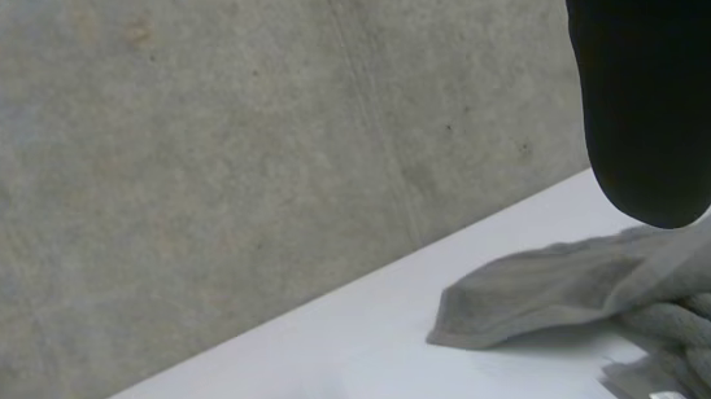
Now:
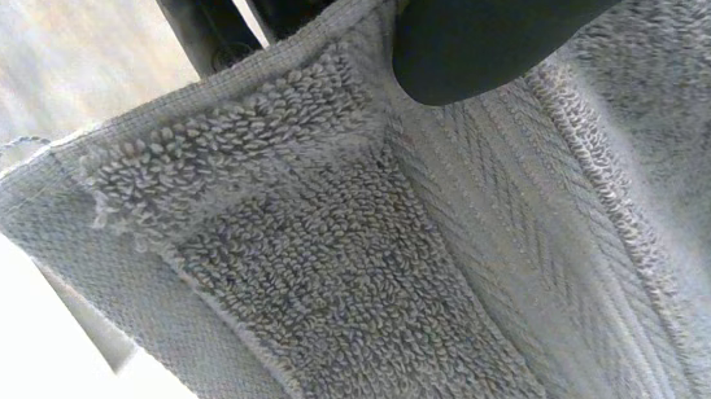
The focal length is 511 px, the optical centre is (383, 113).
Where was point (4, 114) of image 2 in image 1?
out of view
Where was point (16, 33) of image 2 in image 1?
out of view
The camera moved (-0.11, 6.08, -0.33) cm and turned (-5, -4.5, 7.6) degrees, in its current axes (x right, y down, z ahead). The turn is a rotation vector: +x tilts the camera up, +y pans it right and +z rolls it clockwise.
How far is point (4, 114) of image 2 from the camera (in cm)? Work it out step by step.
Match in image 1: out of view, so can't triangulate
Depth: about 59.7 cm
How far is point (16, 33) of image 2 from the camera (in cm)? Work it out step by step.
Match in image 1: out of view, so can't triangulate
Depth: about 59.1 cm
